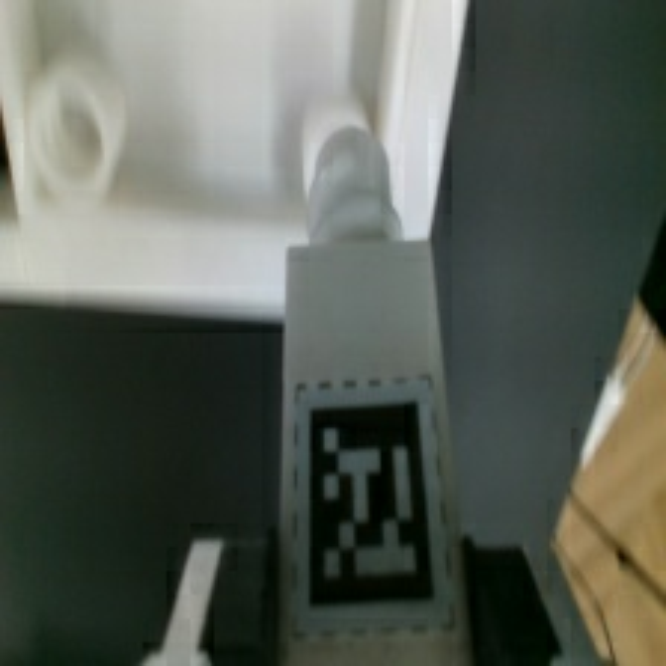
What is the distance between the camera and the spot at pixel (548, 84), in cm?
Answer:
23.9
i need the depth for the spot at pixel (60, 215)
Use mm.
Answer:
214
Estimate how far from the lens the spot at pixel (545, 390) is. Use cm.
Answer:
30.9
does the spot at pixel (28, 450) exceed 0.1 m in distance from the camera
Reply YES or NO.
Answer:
YES
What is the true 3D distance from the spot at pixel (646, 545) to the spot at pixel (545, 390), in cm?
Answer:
147.2
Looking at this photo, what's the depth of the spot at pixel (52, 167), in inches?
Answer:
8.2
